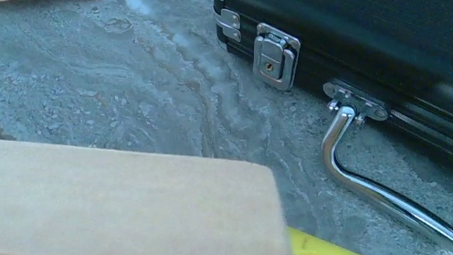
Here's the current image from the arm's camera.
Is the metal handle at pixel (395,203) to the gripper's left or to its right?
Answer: Right.
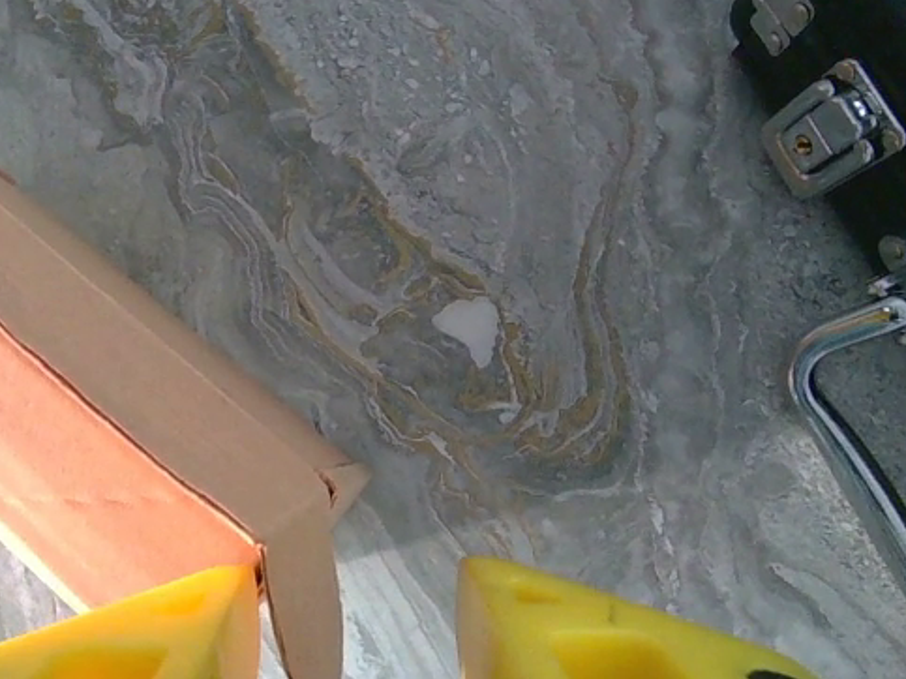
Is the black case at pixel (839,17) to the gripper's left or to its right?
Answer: Right.
